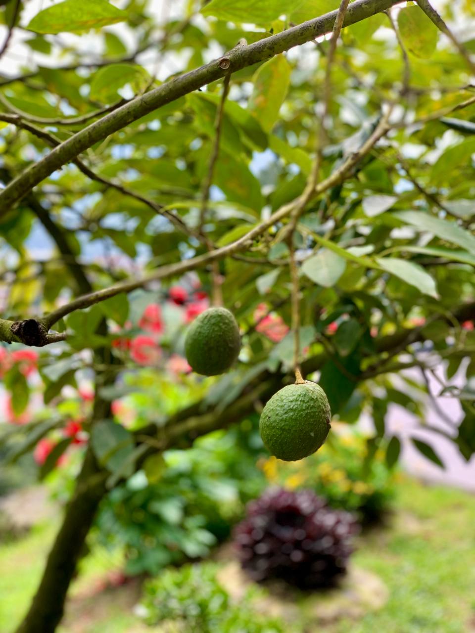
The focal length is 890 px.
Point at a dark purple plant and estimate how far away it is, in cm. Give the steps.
Position in the image: (294, 538)
Edge pixels: (235, 530), (352, 546)
Apparent span = √((352 − 235)² + (546 − 530)²) = 118 px
Physical span ≈ 45.0 cm
Depth = focal length × physical span / apparent span = 890 × 45.0 / 118 = 339.4 cm
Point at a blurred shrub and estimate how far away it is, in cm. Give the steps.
Position in the image: (183, 500)
Edge pixels: (110, 546), (260, 447)
Apparent span = √((260 − 110)² + (546 − 447)²) = 180 px
Physical span ≈ 75.9 cm
Depth = focal length × physical span / apparent span = 890 × 75.9 / 180 = 375.3 cm
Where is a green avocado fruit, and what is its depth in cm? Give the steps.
Position in the image: (296, 421)
Edge pixels: (275, 456), (316, 384)
Apparent span = √((316 − 275)² + (456 − 384)²) = 83 px
Physical span ≈ 9.5 cm
Depth = focal length × physical span / apparent span = 890 × 9.5 / 83 = 101.9 cm
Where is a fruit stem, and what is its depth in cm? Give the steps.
Position in the image: (208, 187)
Edge pixels: (213, 304), (226, 74)
Apparent span = √((226 − 213)² + (304 − 74)²) = 230 px
Physical span ≈ 30.6 cm
Depth = focal length × physical span / apparent span = 890 × 30.6 / 230 = 118.4 cm
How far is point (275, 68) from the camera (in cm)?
119.3
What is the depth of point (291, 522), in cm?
350.4
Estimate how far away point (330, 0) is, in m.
1.07
